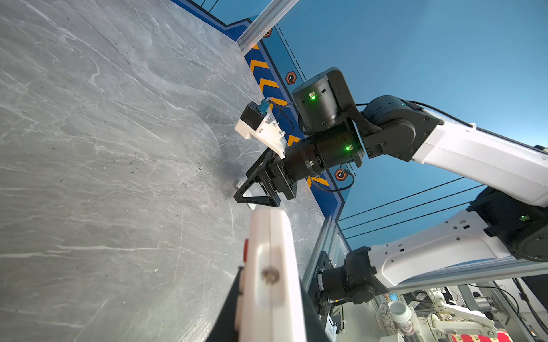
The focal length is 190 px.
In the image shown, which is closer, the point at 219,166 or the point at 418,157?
the point at 418,157

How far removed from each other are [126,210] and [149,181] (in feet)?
0.14

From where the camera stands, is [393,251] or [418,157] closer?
[418,157]

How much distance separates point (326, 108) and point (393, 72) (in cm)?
50.5

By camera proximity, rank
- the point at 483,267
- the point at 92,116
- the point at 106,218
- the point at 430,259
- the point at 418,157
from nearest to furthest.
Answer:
the point at 106,218 → the point at 92,116 → the point at 418,157 → the point at 430,259 → the point at 483,267

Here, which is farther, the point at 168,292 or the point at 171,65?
the point at 171,65

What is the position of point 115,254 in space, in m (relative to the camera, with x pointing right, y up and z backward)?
(-0.153, -0.082, -0.193)

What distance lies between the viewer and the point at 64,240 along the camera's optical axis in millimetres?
170

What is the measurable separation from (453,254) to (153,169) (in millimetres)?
492

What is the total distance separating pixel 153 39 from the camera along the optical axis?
0.37 meters

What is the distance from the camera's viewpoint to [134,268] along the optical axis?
20.1 centimetres

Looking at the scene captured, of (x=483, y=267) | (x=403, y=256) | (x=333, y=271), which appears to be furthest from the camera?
(x=483, y=267)

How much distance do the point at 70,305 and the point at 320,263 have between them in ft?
1.63

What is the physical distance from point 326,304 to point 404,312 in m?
0.40

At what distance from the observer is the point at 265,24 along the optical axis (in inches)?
28.21

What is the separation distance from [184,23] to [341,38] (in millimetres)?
488

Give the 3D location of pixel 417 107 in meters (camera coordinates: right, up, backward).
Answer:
(0.198, 0.073, -0.251)

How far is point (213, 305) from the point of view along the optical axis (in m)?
0.25

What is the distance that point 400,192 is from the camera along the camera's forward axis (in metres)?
0.65

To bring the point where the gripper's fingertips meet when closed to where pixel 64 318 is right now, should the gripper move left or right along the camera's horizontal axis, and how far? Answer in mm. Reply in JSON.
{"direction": "left", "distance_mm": 160}

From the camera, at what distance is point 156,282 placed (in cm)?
21.2

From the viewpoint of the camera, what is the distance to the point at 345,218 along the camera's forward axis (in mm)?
746

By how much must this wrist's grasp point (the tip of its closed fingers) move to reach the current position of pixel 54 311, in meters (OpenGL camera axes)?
(-0.166, -0.055, -0.057)

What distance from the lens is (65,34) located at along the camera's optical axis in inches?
9.50

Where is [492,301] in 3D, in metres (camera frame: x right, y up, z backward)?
(0.812, -0.452, -0.690)

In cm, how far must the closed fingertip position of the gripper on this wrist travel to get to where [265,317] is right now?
5.2

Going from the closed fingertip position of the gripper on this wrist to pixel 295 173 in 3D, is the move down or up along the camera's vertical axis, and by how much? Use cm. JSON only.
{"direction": "up", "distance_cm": 4.2}
